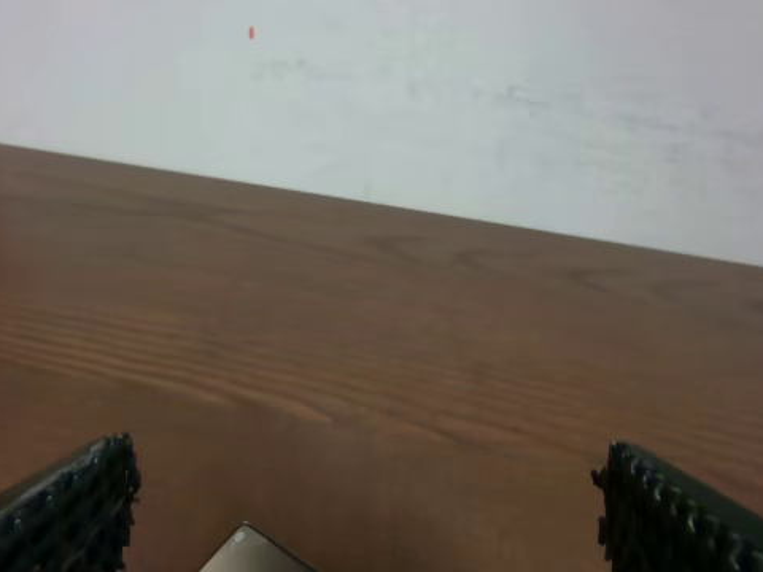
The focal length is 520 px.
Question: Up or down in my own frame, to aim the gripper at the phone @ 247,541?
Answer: down

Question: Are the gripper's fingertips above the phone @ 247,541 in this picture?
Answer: yes

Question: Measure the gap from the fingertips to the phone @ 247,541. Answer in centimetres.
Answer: 18.1

